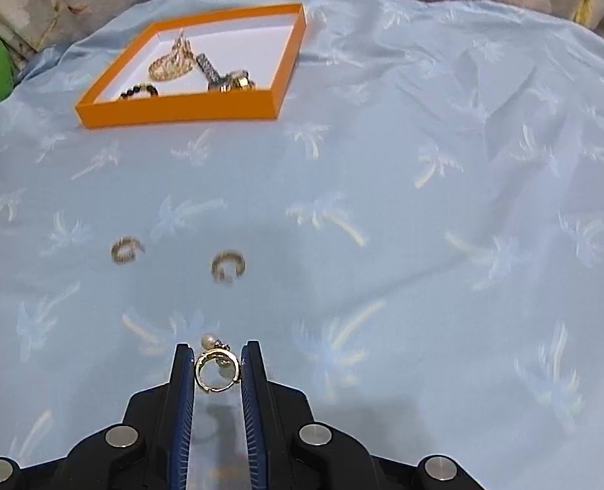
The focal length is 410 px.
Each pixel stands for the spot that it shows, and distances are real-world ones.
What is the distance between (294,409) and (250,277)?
4.84 inches

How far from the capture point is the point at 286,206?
249 millimetres

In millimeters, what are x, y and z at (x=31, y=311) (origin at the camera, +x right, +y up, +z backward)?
(-155, -39, -196)

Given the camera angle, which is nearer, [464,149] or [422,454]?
[422,454]

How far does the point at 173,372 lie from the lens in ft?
0.33

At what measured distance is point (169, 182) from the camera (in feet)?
0.91

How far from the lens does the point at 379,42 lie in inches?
15.75

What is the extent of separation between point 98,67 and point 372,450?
53.9 centimetres

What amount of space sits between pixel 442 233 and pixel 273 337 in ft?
0.37

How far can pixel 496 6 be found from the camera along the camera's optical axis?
45.0 cm

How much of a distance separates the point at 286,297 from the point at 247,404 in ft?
0.35

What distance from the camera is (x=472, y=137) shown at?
29.6 centimetres

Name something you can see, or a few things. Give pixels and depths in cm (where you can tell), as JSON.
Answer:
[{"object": "matching gold hoop earring", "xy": [215, 369]}, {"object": "orange tray", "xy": [177, 111], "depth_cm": 33.7}]

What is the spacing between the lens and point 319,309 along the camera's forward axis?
19.2 cm

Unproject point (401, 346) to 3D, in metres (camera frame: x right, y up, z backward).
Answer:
(0.045, -0.044, -0.174)

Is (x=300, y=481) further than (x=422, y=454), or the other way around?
(x=422, y=454)

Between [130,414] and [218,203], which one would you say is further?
[218,203]

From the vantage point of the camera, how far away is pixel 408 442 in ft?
0.47
